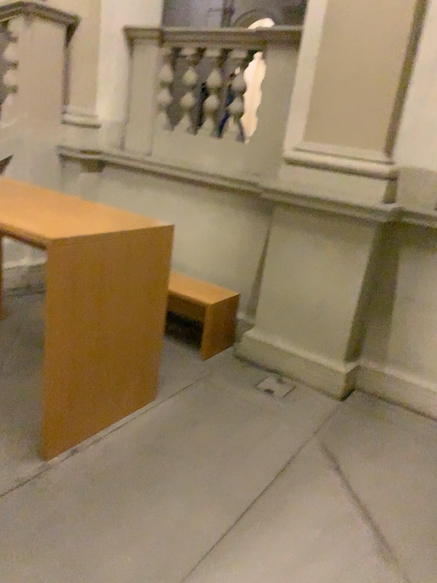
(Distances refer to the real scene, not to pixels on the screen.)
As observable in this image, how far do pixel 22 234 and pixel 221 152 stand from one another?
6.90ft

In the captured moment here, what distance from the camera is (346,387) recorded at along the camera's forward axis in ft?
10.7

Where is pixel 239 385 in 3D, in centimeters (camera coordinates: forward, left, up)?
(329, -14, -68)

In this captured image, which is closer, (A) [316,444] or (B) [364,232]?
(A) [316,444]

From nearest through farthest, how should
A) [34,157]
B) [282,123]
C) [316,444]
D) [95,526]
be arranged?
[95,526], [316,444], [282,123], [34,157]

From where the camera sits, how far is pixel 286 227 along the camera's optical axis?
3295 mm

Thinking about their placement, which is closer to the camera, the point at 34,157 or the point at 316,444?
the point at 316,444

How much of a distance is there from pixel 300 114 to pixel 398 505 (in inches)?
92.9

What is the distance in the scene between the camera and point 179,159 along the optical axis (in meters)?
4.17

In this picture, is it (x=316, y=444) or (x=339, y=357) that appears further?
(x=339, y=357)

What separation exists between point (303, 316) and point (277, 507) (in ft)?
4.65

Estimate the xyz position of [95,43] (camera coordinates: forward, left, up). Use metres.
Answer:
(4.12, 1.04, 2.06)

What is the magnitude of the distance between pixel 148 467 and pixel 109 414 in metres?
0.39

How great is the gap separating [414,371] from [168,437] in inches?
67.1

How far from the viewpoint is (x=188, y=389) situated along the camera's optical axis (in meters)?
3.13

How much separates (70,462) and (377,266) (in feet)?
7.18

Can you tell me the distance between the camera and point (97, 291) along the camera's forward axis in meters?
2.30

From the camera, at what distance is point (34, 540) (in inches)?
73.9

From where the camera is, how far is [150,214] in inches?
168

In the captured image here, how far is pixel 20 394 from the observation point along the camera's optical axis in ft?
9.42

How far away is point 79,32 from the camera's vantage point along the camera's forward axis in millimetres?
4047

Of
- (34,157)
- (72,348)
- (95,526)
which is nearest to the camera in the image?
(95,526)

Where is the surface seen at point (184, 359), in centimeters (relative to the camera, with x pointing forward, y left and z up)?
(354, 24, -55)
